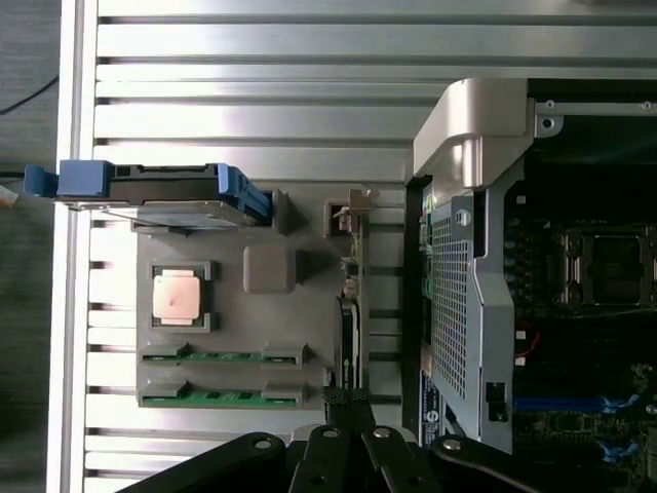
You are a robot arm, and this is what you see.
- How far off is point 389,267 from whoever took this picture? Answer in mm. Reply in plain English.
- Around 377 millimeters.
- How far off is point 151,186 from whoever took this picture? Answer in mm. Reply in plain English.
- Around 229 millimeters.
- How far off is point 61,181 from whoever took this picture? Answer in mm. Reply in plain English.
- Around 227 millimeters.
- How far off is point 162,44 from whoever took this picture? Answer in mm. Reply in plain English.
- Around 392 millimeters.
